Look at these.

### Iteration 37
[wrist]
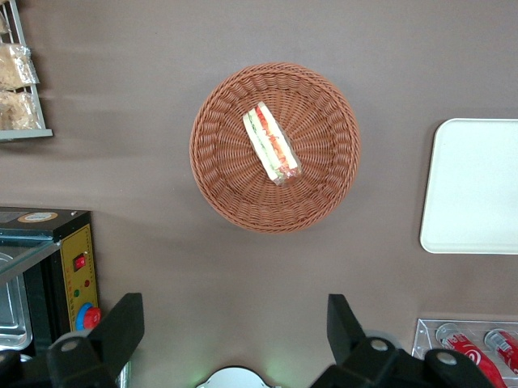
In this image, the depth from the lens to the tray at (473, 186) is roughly 60.5 cm.
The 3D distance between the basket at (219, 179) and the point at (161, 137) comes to 13.7 cm.
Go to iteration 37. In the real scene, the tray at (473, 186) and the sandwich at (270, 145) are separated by 41.7 cm, point to point.
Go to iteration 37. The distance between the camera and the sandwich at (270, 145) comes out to 49.4 cm.

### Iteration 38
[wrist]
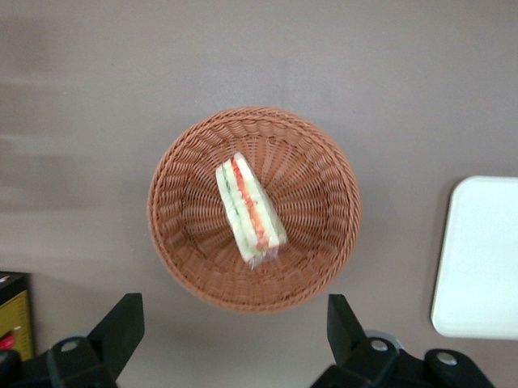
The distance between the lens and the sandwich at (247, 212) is 38.6 cm.
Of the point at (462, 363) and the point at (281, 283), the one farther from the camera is the point at (281, 283).
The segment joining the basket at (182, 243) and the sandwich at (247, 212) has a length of 14.4 cm.
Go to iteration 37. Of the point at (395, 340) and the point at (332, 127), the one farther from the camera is the point at (395, 340).
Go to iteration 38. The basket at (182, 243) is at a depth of 47.3 cm.

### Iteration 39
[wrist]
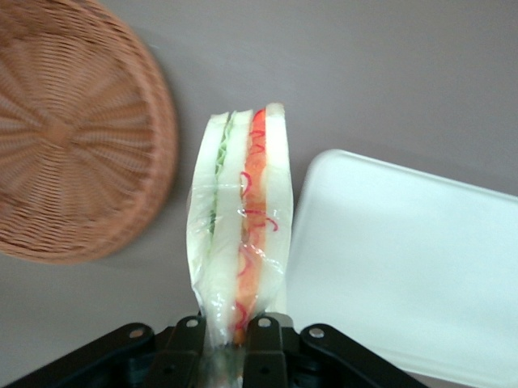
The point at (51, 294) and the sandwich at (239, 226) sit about 41.2 cm from each other.
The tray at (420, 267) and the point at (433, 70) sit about 24.4 cm from each other.

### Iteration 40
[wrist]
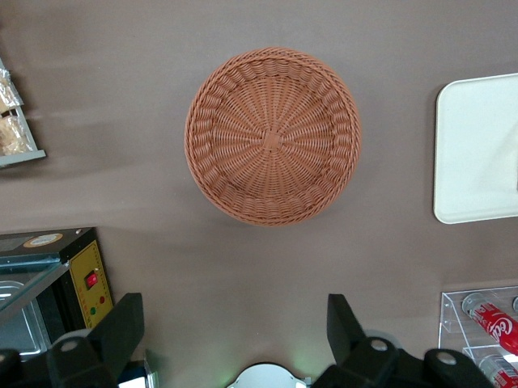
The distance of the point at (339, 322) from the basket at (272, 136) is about 46.5 cm.
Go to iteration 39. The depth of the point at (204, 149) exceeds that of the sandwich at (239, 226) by 3.4 cm.
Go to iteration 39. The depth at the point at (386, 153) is 38.3 cm.
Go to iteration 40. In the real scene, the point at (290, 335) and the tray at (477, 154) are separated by 52.5 cm, point to point.
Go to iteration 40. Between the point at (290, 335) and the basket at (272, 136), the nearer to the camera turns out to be the basket at (272, 136).
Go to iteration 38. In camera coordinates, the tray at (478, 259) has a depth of 49.7 cm.
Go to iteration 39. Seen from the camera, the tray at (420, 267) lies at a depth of 40.9 cm.
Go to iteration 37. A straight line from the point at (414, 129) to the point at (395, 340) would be 46.0 cm long.
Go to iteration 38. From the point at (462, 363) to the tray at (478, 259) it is 49.9 cm.
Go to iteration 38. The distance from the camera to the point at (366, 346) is 10.3 cm.
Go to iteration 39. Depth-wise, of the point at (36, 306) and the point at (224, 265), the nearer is the point at (224, 265).
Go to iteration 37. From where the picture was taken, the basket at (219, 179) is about 58.9 cm away.
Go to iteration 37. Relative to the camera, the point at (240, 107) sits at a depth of 56.5 cm.
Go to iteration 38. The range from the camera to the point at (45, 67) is 44.9 cm.
